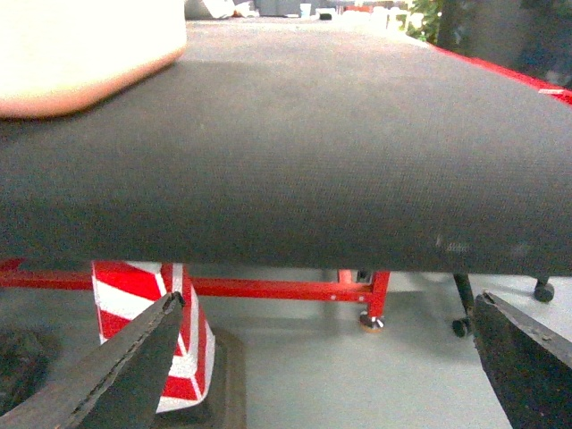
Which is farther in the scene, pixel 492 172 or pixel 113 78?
pixel 113 78

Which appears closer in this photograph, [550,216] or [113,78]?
[550,216]

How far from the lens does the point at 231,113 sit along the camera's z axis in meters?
0.263

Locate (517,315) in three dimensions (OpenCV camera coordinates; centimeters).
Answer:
(5.5, 2.3, 8.6)

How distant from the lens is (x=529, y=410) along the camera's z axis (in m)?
0.080

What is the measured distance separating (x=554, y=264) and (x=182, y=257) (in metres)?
0.226

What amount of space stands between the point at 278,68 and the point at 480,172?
0.972 ft

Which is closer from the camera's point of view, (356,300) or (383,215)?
(383,215)

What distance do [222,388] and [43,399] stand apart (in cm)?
93.8

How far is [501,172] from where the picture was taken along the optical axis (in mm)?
204

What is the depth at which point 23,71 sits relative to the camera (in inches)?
8.32

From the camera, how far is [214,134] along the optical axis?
22.8 cm

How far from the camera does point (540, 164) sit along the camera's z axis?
20.4 cm

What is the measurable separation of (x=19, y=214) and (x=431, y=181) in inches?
9.25

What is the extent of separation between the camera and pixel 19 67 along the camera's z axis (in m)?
0.208

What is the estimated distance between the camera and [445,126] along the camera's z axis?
0.242 m

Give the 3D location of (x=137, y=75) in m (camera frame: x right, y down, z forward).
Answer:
(-0.143, -0.137, 0.331)
